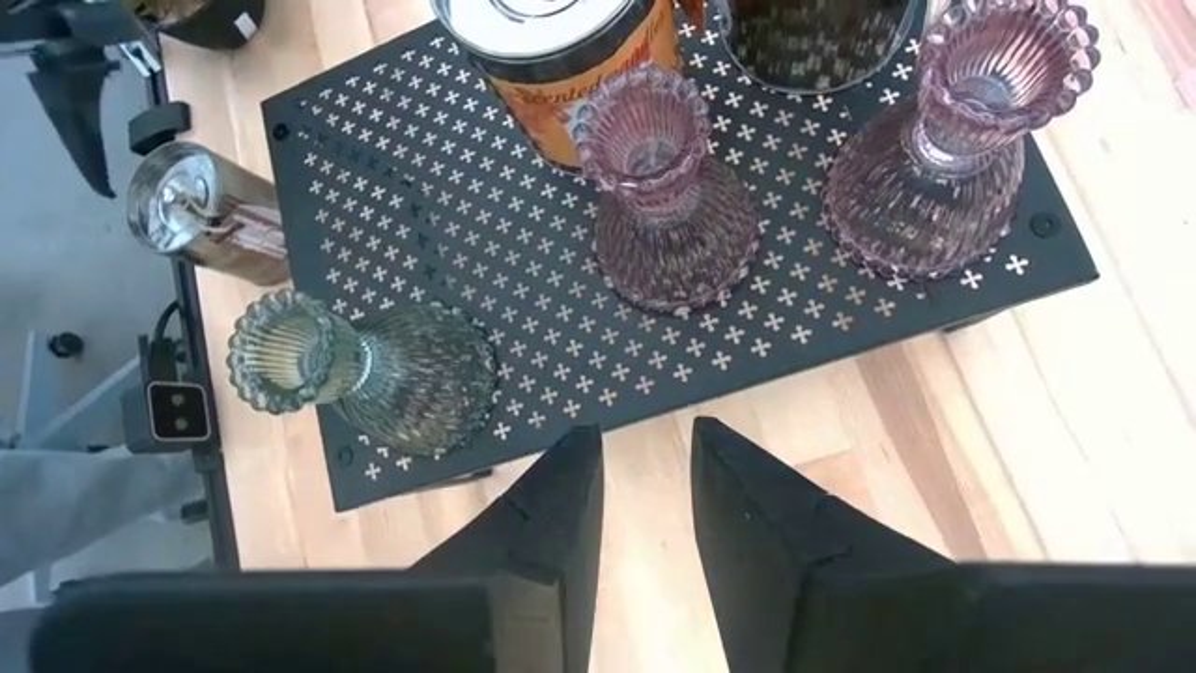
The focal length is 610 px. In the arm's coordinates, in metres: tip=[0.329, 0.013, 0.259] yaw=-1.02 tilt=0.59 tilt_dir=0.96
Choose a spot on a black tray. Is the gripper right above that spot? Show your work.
Black tray: at (434, 215)
Spot straight below the gripper: (710, 446)
Gap right in the image ≈ -0.124 m
Gap up in the image ≈ 0.107 m
Image right, in the arm's axes = (cos(yaw), sin(yaw)) = (cos(-1.02), sin(-1.02)) = (0.523, -0.852)
Image up, in the arm's axes = (-sin(yaw), cos(yaw)) = (0.852, 0.523)
Move = gap right · image right + gap up · image up = -0.124 · (0.523, -0.852) + 0.107 · (0.852, 0.523) = (0.026, 0.162) m
Target = tip + move = (0.329, 0.013) + (0.026, 0.162) = (0.355, 0.175) m
Distance to move = √(0.026² + 0.162²) = 0.164 m
Lined up (within 0.02 m)? 0.164 ≥ 0.02, so no
